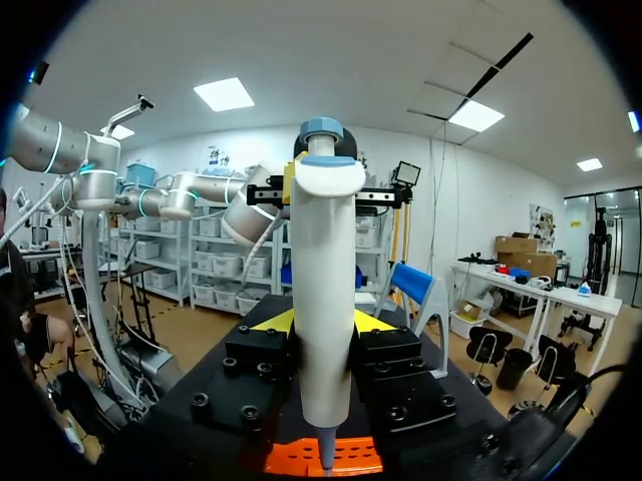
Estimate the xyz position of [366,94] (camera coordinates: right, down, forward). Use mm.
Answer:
(459, -1549, 1950)

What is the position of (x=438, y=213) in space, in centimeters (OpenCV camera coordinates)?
(162.0, -29.0, 270.6)

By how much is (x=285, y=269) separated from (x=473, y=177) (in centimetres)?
311.5

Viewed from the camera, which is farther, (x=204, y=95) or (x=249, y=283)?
(x=249, y=283)

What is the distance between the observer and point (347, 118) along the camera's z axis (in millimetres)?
2542

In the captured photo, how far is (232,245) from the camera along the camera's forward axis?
2.67 metres

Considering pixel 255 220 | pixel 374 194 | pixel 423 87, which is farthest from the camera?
pixel 423 87

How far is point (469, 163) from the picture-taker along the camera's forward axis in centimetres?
269.2

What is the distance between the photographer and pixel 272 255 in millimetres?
2407

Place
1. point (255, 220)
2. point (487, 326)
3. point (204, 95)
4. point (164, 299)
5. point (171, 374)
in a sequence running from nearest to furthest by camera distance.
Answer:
point (255, 220) → point (171, 374) → point (204, 95) → point (487, 326) → point (164, 299)

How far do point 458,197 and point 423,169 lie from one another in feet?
2.32

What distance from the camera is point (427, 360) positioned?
1.581 feet

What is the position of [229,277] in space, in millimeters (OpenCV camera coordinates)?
(-1071, 478, 2158)

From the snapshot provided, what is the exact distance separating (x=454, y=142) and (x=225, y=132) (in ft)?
11.93

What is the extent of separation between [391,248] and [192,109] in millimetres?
3126

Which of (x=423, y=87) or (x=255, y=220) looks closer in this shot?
(x=255, y=220)

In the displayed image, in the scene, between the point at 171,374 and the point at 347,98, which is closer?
the point at 171,374

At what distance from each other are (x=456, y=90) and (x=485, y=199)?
6.367 feet

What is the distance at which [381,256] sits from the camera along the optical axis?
102.55 inches

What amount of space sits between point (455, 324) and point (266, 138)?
349.7 cm

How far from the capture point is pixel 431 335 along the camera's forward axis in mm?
2019

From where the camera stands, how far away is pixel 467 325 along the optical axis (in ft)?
5.78

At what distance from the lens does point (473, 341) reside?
983mm
